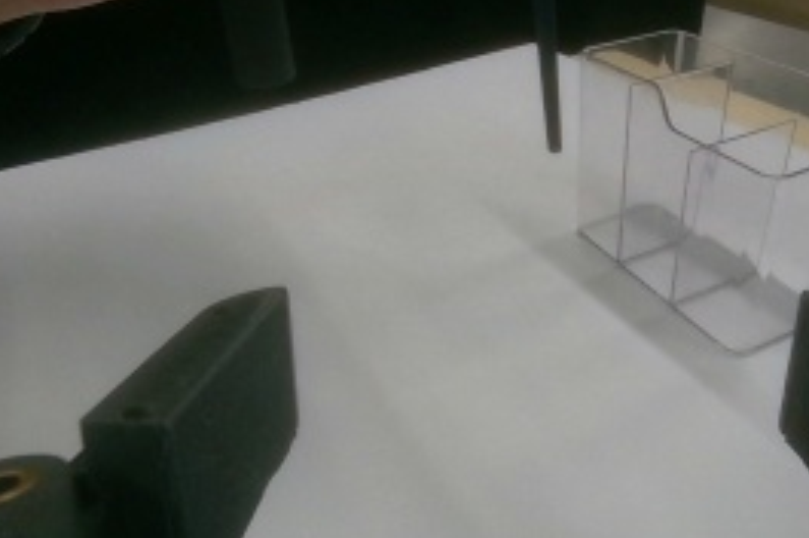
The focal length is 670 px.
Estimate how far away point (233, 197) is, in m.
0.423
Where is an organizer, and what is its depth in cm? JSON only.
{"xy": [725, 194], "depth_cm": 25.4}
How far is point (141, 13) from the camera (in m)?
0.933
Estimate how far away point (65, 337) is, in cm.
31.9
